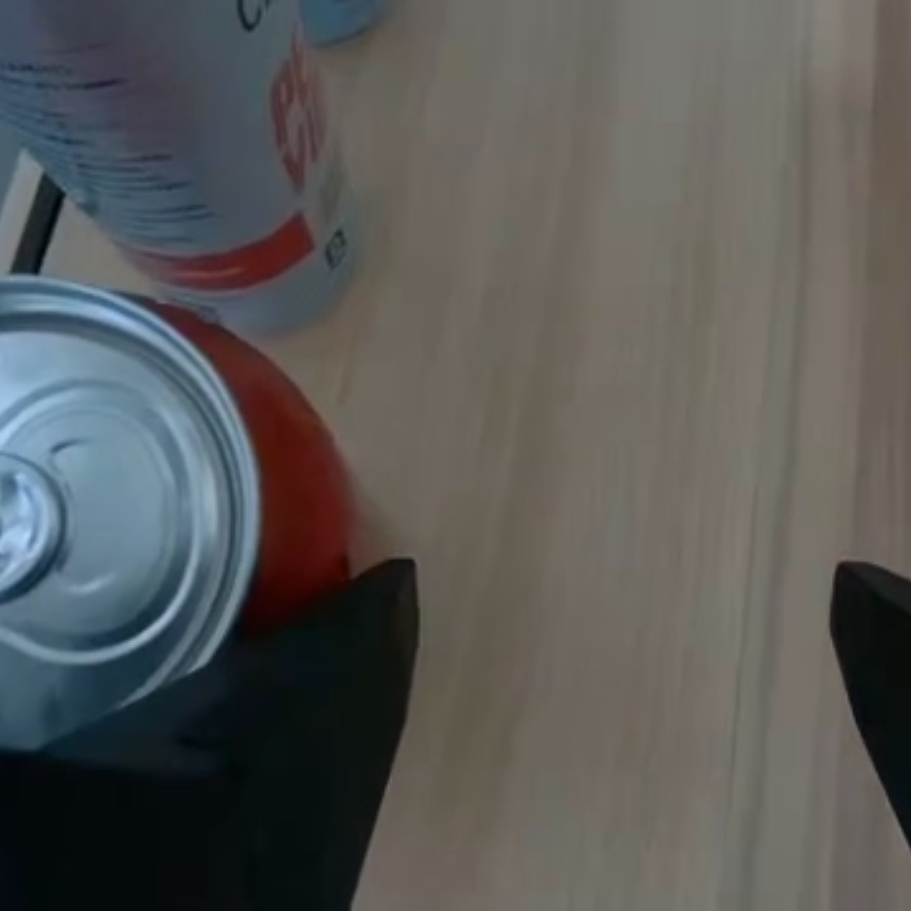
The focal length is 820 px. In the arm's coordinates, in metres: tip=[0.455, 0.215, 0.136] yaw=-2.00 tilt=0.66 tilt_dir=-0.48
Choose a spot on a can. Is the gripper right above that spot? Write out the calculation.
Can: pixel (160, 97)
Going straight down, the gripper lands at: (596, 661)
Gap right in the picture ≈ -0.072 m
Gap up in the picture ≈ 0.076 m
Picture right, in the arm's axes = (cos(yaw), sin(yaw)) = (cos(-2.00), sin(-2.00)) = (-0.416, -0.909)
Picture up, in the arm's axes = (-sin(yaw), cos(yaw)) = (0.909, -0.416)
Move = gap right · picture right + gap up · picture up = -0.072 · (-0.416, -0.909) + 0.076 · (0.909, -0.416) = (0.099, 0.034) m
New position = tip + move = (0.455, 0.215) + (0.099, 0.034) = (0.554, 0.249) m
Distance to move = √(0.099² + 0.034²) = 0.105 m
Lined up (within 0.02 m)? 0.105 ≥ 0.02, so no
